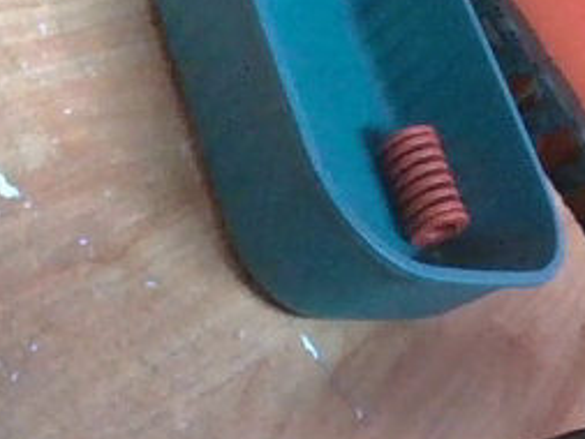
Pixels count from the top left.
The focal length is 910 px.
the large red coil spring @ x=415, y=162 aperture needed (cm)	3.0
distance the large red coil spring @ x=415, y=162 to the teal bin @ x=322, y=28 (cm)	9.6
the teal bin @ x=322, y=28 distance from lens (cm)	47.0
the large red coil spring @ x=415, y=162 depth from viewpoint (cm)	43.5
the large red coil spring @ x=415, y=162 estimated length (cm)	5.8
